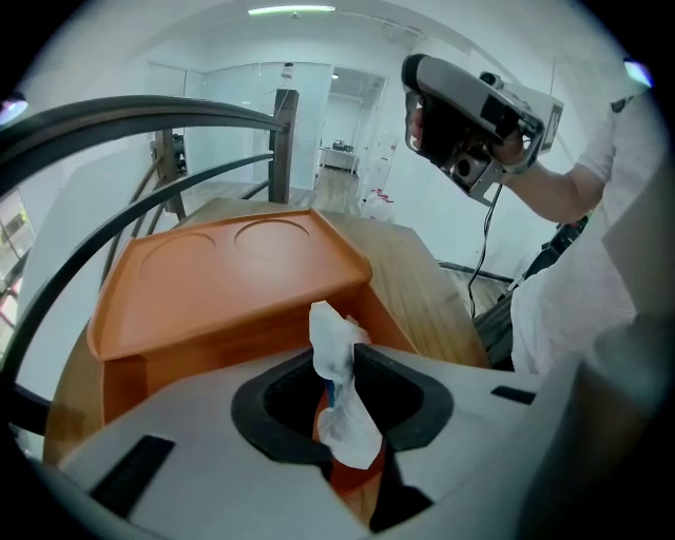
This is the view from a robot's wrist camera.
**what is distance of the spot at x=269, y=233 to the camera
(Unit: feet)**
roughly 0.6 ft

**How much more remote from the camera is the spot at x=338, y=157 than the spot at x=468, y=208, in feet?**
roughly 15.8 ft

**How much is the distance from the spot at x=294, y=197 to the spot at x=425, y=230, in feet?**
roughly 7.8 ft

